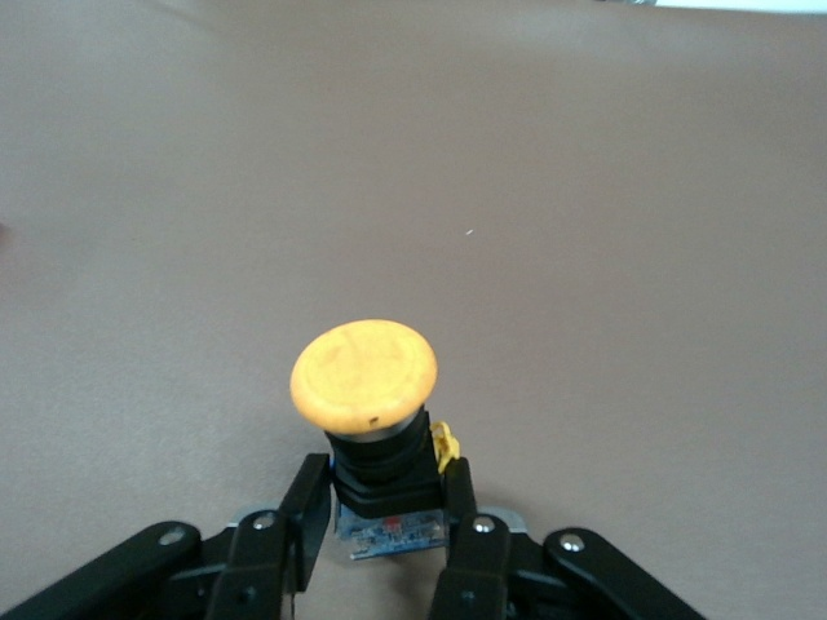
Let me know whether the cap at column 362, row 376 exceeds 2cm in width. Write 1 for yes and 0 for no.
1
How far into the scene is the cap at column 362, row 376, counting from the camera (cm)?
Its depth is about 12.3cm.
